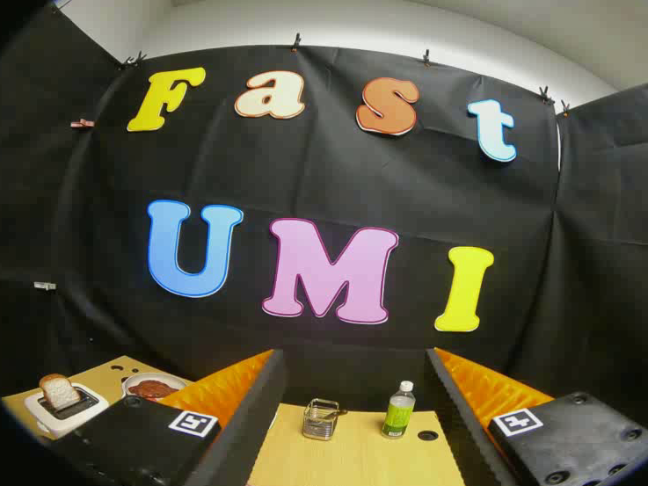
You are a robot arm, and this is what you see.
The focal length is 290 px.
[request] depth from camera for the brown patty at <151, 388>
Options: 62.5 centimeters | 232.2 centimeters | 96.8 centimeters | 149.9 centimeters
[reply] 62.5 centimeters
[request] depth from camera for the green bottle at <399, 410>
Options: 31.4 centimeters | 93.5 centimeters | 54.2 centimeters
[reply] 54.2 centimeters
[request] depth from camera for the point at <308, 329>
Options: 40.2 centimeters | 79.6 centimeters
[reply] 79.6 centimeters
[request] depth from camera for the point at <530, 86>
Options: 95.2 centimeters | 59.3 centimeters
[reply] 95.2 centimeters
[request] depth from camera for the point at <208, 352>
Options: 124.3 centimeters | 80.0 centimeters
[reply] 80.0 centimeters
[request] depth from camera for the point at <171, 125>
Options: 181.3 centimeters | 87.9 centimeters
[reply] 87.9 centimeters
